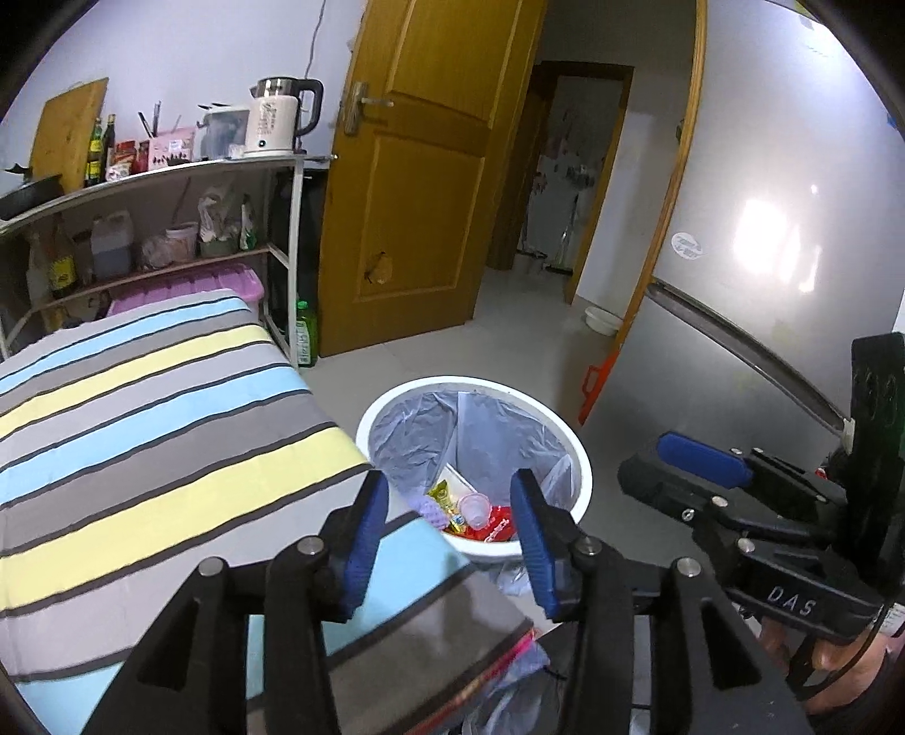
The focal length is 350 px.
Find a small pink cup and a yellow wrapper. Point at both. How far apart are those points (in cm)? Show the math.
Small pink cup: at (474, 506), depth ~ 44.0 cm
Yellow wrapper: at (444, 498), depth ~ 43.0 cm
Difference across the image ~ 4.2 cm
Depth difference = 44.0 - 43.0 = 1.0 cm
Distance = sqrt(difference across the image**2 + depth difference**2) = sqrt(4.2**2 + 1.0**2) = 4.3 cm
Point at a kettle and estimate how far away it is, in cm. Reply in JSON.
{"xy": [278, 122], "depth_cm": 60.4}
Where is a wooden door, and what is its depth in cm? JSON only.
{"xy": [419, 187], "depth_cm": 109.6}
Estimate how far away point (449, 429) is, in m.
0.46
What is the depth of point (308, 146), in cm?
103.6
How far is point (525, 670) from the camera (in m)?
0.15
